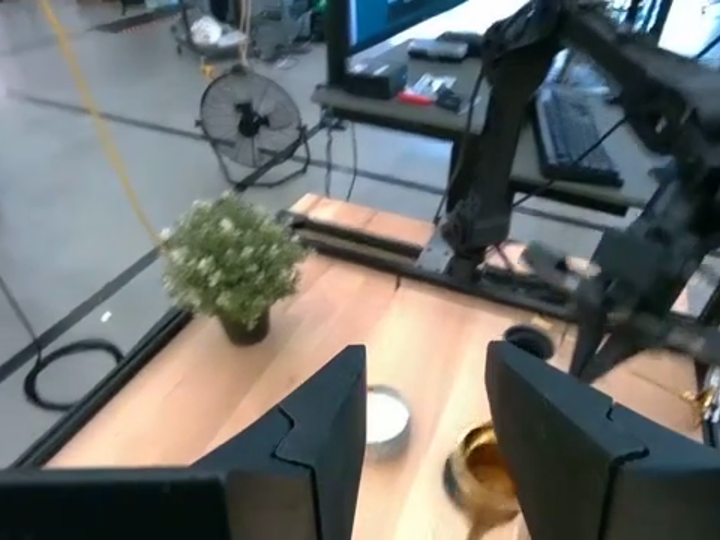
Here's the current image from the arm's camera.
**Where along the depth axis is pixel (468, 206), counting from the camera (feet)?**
About 2.3 feet

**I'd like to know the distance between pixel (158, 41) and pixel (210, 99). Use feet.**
About 10.5 feet

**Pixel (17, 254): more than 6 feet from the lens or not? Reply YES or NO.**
YES

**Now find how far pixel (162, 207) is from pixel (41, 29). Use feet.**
About 13.9 feet

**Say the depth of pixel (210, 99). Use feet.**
About 8.7 feet

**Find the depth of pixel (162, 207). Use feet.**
About 8.7 feet

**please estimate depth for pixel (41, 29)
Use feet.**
About 17.4 feet

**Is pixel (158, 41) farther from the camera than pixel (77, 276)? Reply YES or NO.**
YES

